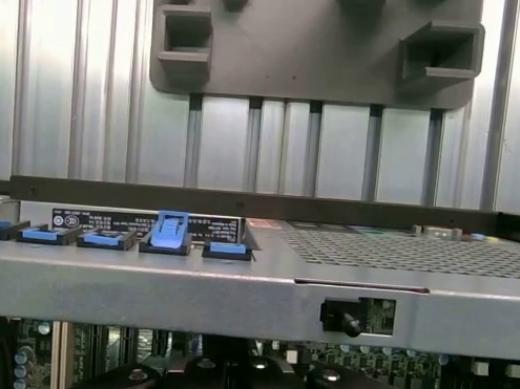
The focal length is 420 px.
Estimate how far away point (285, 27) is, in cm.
26.7
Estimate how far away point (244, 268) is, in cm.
12.0
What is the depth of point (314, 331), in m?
0.11
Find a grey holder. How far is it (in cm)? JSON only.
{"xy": [297, 22], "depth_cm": 26.7}
